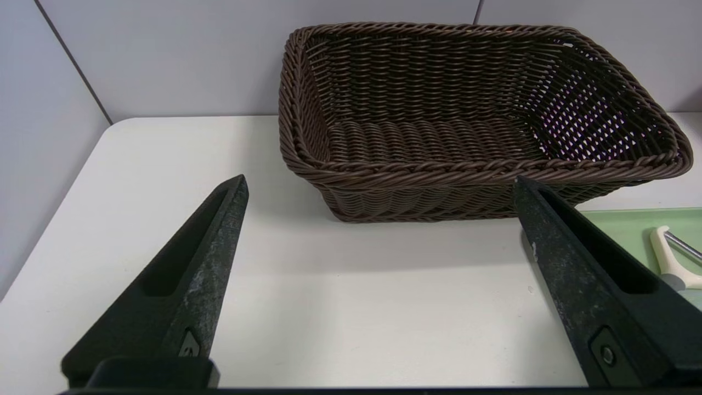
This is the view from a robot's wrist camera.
Query: What distance is there between the tray located at x=620, y=225 and the point at x=357, y=26?
Result: about 30.7 cm
Query: which is nearer, the point at x=483, y=123 or the point at x=489, y=260
Result: the point at x=489, y=260
Query: The point at x=21, y=145 vs the point at x=365, y=164: is the first one nearer the camera? Yes or no?
Result: no
Query: how far between the point at x=21, y=145 and the point at x=579, y=123
Result: about 49.7 cm
